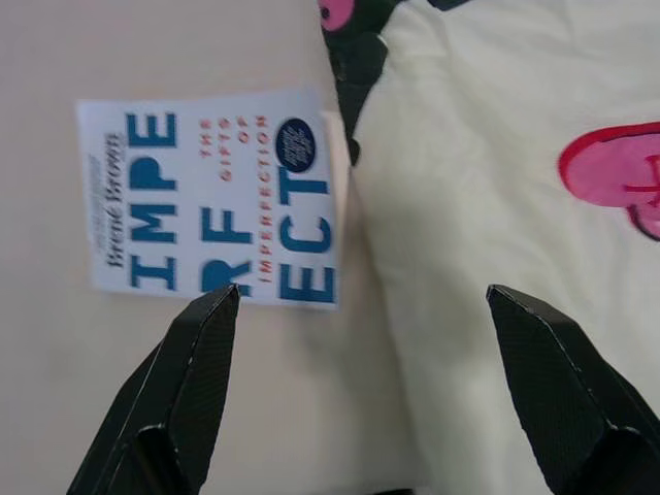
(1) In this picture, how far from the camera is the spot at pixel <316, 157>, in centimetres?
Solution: About 26.9 cm from the camera.
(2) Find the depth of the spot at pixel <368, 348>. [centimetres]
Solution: The depth is 27.2 cm.
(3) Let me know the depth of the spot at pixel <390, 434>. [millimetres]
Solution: Somewhere near 259 mm.
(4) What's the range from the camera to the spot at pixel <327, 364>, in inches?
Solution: Estimated at 10.8 in.
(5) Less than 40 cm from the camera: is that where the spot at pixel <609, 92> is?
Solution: Yes
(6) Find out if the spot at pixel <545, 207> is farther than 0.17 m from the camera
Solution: Yes
